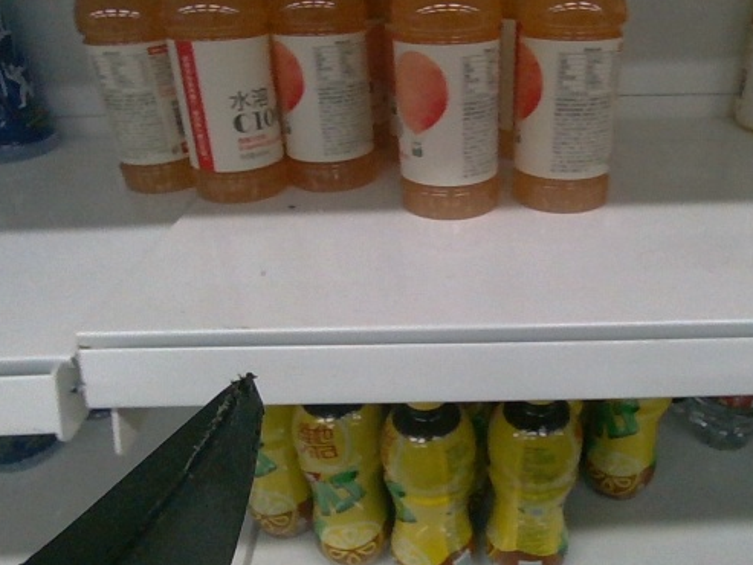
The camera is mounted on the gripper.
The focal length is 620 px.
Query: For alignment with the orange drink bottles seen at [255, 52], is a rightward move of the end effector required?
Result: no
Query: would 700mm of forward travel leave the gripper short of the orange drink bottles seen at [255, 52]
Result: no
